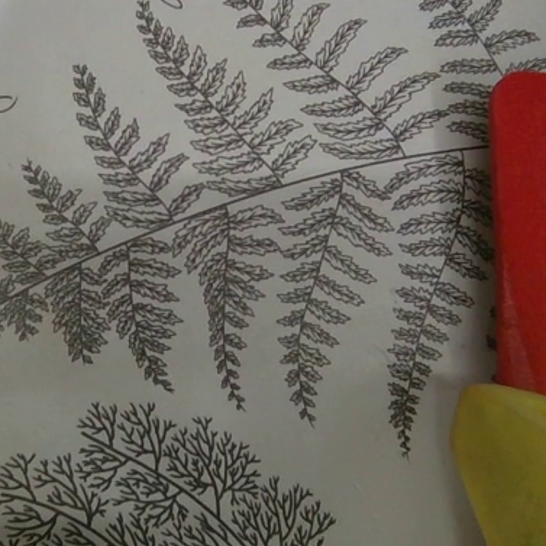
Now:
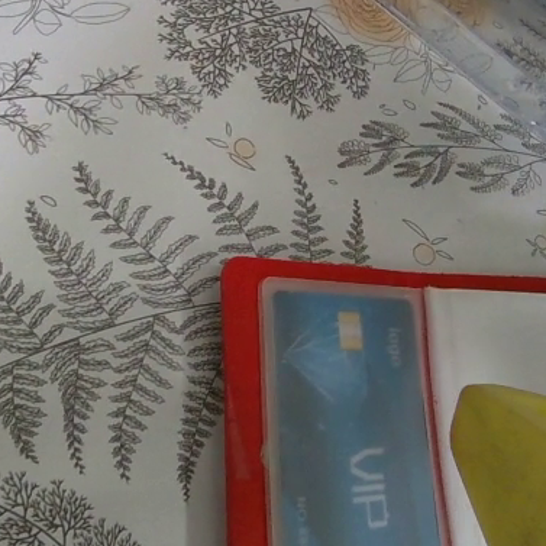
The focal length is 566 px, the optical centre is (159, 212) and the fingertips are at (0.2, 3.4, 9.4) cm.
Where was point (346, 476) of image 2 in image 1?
out of view
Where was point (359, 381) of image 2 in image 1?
out of view
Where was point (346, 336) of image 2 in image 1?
out of view
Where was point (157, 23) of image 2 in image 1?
out of view
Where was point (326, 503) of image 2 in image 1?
out of view
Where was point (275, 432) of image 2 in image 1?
out of view
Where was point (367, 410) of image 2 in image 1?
out of view
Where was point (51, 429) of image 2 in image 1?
[190, 341]
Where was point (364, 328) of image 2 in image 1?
out of view
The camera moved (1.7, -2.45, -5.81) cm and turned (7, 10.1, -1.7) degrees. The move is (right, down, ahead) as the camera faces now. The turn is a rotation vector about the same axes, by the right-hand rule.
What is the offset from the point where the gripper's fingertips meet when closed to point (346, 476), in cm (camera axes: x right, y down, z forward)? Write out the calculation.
In image 1: out of view, so can't triangulate
Depth ≈ 15.5 cm
Right of the camera = (x - centre x) * depth / focal length = (346 - 159) * 15.5 / 566 = 5.1 cm
Down from the camera = (y - centre y) * depth / focal length = (476 - 212) * 15.5 / 566 = 7.2 cm
From the fingertips = (right, down, depth) - fingertips = (5.1, 7.2, 15.5) - (0.2, 3.4, 9.4) = (4.9, 3.8, 6.1) cm
If I closed now, would that point be between the fingertips? no
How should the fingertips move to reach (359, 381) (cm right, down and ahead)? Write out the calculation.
In image 1: out of view, so can't triangulate
Depth ≈ 16.5 cm
Right of the camera = (x - centre x) * depth / focal length = (359 - 159) * 16.5 / 566 = 5.8 cm
Down from the camera = (y - centre y) * depth / focal length = (381 - 212) * 16.5 / 566 = 4.9 cm
From the fingertips = (right, down, depth) - fingertips = (5.8, 4.9, 16.5) - (0.2, 3.4, 9.4) = (5.6, 1.5, 7.1) cm
If I closed now, would that point be between the fingertips? no
